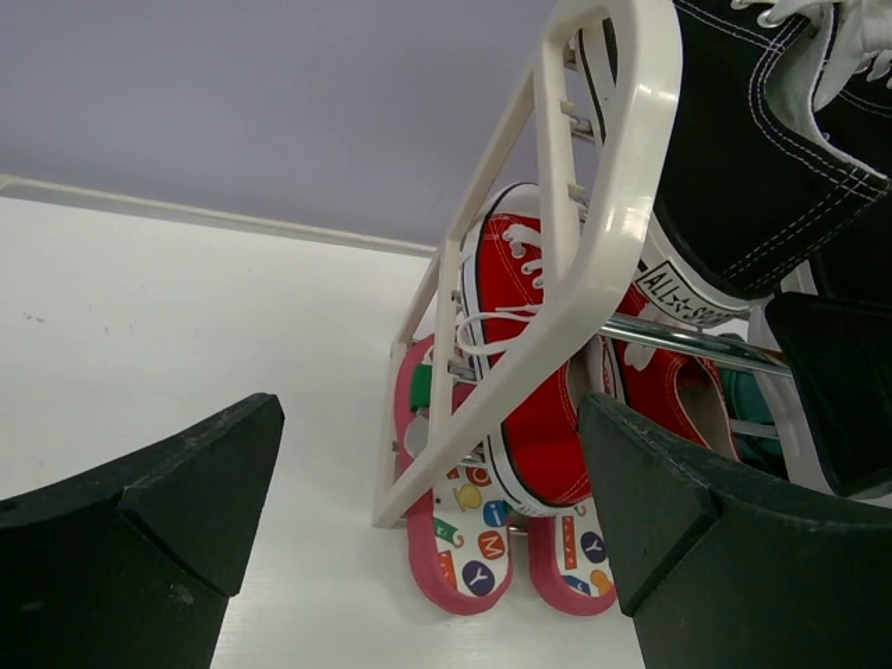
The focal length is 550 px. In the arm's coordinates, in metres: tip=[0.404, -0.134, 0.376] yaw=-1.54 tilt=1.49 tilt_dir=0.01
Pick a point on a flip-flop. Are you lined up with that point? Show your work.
Flip-flop: at (456, 526)
Going straight down, the gripper lands at: (302, 604)
Offset right in the picture ≈ 0.107 m
Offset up in the picture ≈ 0.053 m
Picture right, in the arm's axes = (cos(yaw), sin(yaw)) = (cos(-1.54), sin(-1.54)) = (0.031, -1.000)
Picture up, in the arm's axes = (-sin(yaw), cos(yaw)) = (1.000, 0.031)
Move = offset right · picture right + offset up · picture up = 0.107 · (0.031, -1.000) + 0.053 · (1.000, 0.031) = (0.056, -0.105) m
Goal = tip + move = (0.404, -0.134) + (0.056, -0.105) = (0.460, -0.239) m
Distance to move = √(0.056² + (-0.105)²) = 0.119 m
Lined up (within 0.02 m)? 0.119 ≥ 0.02, so no
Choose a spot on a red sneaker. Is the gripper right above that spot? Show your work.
Red sneaker: at (534, 453)
Going straight down, the gripper lands at: (302, 604)
Offset right in the picture ≈ 0.097 m
Offset up in the picture ≈ 0.048 m
Picture right, in the arm's axes = (cos(yaw), sin(yaw)) = (cos(-1.54), sin(-1.54)) = (0.031, -1.000)
Picture up, in the arm's axes = (-sin(yaw), cos(yaw)) = (1.000, 0.031)
Move = offset right · picture right + offset up · picture up = 0.097 · (0.031, -1.000) + 0.048 · (1.000, 0.031) = (0.051, -0.096) m
Goal = tip + move = (0.404, -0.134) + (0.051, -0.096) = (0.455, -0.230) m
Distance to move = √(0.051² + (-0.096)²) = 0.109 m
Lined up (within 0.02 m)? 0.109 ≥ 0.02, so no
